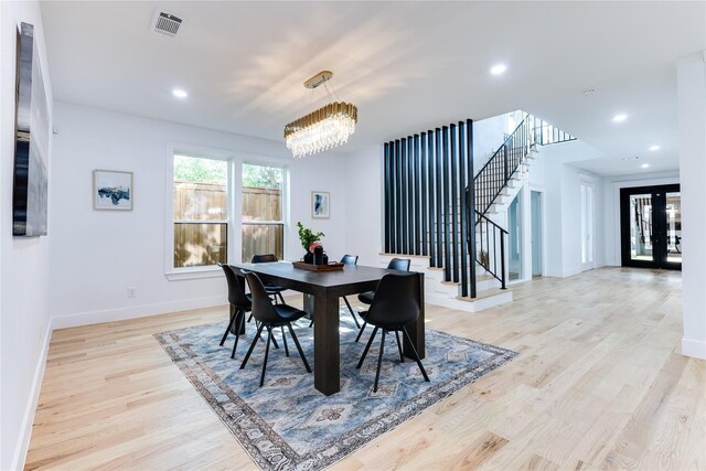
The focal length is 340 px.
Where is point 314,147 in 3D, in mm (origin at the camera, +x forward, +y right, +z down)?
(3615, -404, -937)

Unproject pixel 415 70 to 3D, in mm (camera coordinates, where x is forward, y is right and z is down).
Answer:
(3285, 601, -1596)

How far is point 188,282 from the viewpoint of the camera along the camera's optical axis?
16.3 feet

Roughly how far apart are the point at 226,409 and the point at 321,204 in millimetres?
4631

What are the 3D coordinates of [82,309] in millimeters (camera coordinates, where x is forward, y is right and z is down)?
(4184, -3327, 908)

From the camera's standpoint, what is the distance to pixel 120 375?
2.74 m

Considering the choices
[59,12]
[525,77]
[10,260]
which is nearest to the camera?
[10,260]

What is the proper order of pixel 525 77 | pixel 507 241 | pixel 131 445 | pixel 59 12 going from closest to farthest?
pixel 131 445
pixel 59 12
pixel 525 77
pixel 507 241

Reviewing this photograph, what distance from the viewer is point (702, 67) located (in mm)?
3020

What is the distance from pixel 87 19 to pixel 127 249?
9.41 ft

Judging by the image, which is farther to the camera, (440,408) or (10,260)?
(440,408)

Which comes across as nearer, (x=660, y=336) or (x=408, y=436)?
(x=408, y=436)

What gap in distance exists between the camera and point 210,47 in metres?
2.89

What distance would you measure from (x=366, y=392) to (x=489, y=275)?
4506 millimetres

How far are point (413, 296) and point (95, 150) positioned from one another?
14.3 ft

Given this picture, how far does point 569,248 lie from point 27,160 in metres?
9.52

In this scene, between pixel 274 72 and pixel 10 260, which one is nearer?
pixel 10 260

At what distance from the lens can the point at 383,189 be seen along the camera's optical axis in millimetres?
6242

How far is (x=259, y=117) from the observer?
182 inches

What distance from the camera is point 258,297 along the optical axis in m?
2.64

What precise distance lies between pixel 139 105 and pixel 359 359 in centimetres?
396

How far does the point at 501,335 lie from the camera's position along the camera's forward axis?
3645 millimetres

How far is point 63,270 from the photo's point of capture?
407 centimetres
